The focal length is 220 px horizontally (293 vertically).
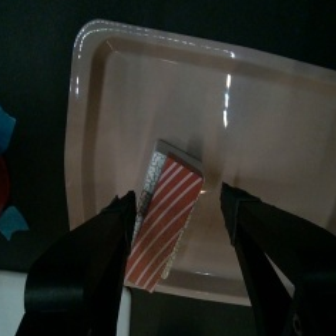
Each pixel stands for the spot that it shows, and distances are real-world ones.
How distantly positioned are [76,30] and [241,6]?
0.340 ft

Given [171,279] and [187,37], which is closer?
[187,37]

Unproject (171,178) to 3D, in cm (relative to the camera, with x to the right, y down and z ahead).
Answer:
(0.2, 0.5, 14.0)

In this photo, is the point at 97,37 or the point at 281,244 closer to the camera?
the point at 281,244

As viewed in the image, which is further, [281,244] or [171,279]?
[171,279]

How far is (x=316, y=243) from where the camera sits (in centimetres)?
7.7

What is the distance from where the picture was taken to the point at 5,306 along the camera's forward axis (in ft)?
0.654

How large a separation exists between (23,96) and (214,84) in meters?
0.130

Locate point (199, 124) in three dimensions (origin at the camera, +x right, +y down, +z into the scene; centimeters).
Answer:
(2.2, -2.2, 15.5)

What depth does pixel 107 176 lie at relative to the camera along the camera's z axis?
0.166 meters

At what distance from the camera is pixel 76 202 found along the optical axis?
16.2 cm

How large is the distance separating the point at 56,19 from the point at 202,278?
178 millimetres

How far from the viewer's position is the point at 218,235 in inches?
6.99

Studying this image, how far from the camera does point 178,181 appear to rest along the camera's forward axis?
0.141 meters

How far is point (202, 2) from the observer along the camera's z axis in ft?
0.446

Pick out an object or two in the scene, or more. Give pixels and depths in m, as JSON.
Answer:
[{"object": "salmon sushi", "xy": [167, 212], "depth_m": 0.146}, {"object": "plate", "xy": [262, 126], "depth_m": 0.154}]

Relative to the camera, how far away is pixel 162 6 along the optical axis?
0.137 m

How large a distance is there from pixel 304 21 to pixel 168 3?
8.4cm
